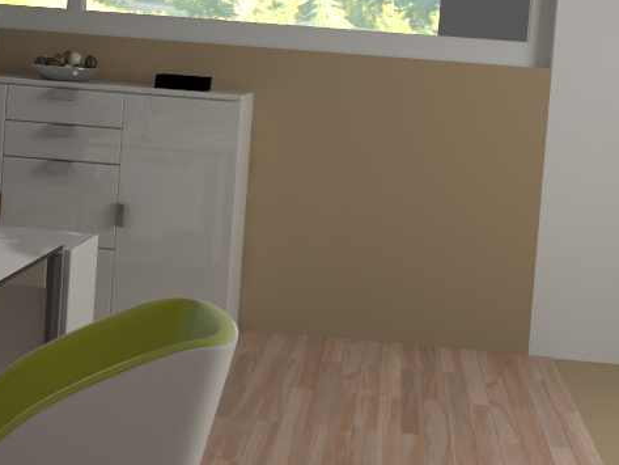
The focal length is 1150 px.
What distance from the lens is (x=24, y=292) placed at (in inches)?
137

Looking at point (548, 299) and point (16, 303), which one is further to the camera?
point (548, 299)

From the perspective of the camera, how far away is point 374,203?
5256 mm

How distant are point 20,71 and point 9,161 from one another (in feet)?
1.77

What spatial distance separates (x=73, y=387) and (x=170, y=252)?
117 inches

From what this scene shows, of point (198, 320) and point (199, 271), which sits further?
point (199, 271)

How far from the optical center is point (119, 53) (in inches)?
206

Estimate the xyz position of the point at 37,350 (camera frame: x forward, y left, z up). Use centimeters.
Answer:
(232, 53, -23)

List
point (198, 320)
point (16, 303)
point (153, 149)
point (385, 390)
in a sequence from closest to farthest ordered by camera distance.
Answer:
point (198, 320) → point (16, 303) → point (385, 390) → point (153, 149)

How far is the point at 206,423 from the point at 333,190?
126 inches

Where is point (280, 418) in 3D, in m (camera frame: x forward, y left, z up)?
(4.21, 0.10, -0.65)

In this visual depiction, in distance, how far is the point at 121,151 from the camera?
4927mm

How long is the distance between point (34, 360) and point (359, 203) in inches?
121

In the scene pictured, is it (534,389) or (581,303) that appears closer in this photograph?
(534,389)

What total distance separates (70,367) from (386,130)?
3.07m

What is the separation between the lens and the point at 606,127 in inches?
201

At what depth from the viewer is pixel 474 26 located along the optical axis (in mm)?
5198

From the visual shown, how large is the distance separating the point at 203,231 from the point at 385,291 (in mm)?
918

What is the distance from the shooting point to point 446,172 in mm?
5206

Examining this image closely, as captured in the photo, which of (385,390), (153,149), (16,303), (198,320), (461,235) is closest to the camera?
(198,320)

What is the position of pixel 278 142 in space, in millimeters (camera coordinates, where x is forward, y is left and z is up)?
(5248, 143, 414)

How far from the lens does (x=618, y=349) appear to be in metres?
5.27

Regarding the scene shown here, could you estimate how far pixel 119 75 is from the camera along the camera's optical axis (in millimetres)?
5255
